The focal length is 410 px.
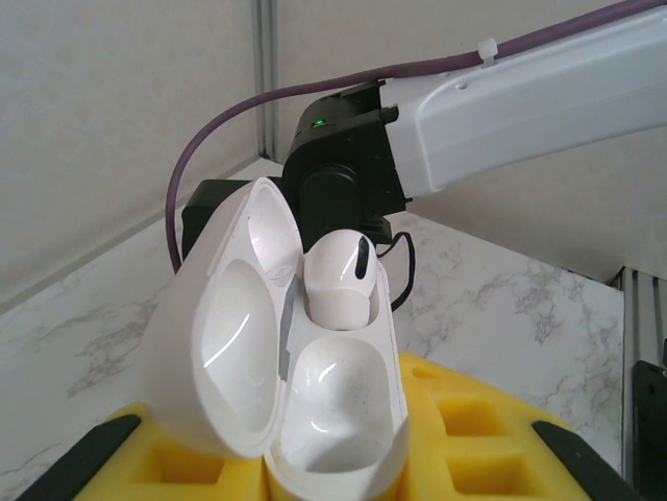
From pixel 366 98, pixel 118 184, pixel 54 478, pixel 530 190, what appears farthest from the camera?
pixel 530 190

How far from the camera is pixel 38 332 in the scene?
0.491 meters

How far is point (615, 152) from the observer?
0.593 metres

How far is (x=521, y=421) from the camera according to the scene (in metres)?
0.061

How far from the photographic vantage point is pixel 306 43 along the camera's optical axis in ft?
2.473

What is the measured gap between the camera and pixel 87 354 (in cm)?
47.3

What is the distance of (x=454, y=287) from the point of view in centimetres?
60.5

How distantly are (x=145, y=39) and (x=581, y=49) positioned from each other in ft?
1.898

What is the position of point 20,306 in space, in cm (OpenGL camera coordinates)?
(-40.1, -7.3, -51.8)

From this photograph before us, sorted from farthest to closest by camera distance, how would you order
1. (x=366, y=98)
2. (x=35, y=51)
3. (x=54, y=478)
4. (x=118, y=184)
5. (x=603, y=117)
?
(x=118, y=184) > (x=35, y=51) > (x=366, y=98) > (x=603, y=117) > (x=54, y=478)

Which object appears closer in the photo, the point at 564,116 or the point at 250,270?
the point at 250,270

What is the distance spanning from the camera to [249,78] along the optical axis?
80.0 centimetres

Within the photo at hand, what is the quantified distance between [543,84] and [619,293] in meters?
0.566

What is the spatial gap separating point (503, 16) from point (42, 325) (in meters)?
0.745

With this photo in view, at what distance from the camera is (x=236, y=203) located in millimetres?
77

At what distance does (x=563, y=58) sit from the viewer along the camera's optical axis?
0.193 m

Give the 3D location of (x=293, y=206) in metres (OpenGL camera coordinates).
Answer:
(-0.022, 0.025, -0.235)

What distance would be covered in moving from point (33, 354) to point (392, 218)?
55.6cm

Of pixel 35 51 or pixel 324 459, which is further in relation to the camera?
pixel 35 51

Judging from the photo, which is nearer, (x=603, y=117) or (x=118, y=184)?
(x=603, y=117)

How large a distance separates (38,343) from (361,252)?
54.2 centimetres

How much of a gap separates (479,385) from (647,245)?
741 millimetres

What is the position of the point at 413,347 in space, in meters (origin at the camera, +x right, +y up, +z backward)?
(0.104, -0.123, -0.516)
